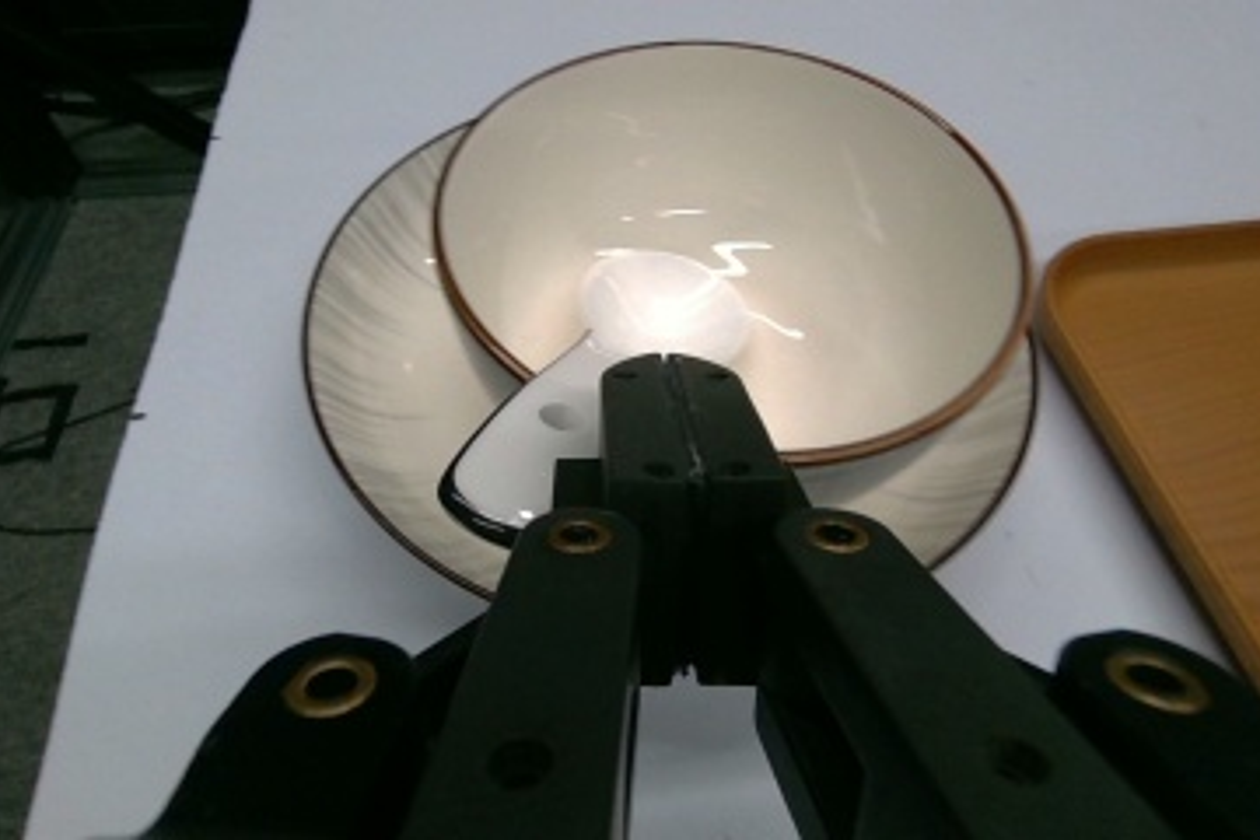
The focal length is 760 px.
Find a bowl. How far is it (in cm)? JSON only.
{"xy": [733, 155], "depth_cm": 18.8}
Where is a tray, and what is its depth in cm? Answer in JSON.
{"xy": [1198, 316], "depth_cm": 22.5}
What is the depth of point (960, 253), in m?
0.157
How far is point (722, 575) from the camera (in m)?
0.086
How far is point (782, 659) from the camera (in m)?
0.081
